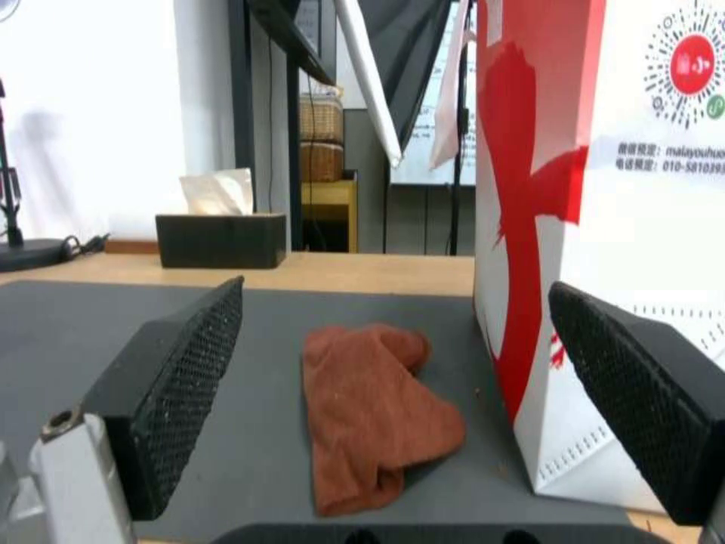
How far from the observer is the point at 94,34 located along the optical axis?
814 millimetres

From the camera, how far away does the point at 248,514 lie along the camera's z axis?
0.223m

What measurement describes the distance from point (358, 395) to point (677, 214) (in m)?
0.201

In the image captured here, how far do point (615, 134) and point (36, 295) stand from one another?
0.751 metres

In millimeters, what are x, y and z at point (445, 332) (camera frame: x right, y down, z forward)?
(103, 57, 453)

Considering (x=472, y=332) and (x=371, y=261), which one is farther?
(x=371, y=261)

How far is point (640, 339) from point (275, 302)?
0.501 metres

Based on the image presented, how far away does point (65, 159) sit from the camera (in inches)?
33.87

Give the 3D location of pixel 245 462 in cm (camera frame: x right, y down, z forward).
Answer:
(-8.3, 10.3, 26.2)

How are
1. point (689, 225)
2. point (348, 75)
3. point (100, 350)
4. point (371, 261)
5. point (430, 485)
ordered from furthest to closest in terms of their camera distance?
point (348, 75) → point (371, 261) → point (100, 350) → point (430, 485) → point (689, 225)

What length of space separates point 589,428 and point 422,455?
0.101m

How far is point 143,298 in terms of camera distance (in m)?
0.557

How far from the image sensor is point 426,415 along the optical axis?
0.819 feet

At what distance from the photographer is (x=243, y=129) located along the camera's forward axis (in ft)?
3.212

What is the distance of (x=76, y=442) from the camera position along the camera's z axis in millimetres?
63

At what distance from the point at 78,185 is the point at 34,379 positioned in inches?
25.96

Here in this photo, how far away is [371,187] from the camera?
8.577ft

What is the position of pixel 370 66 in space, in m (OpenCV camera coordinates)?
(0.021, -0.388, 0.923)

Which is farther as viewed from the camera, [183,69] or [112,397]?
[183,69]

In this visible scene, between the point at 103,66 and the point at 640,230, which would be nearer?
the point at 640,230

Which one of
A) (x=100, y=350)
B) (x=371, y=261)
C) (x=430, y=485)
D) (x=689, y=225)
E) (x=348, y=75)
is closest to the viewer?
(x=689, y=225)

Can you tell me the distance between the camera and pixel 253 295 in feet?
1.907

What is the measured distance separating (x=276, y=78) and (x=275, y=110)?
0.273 ft
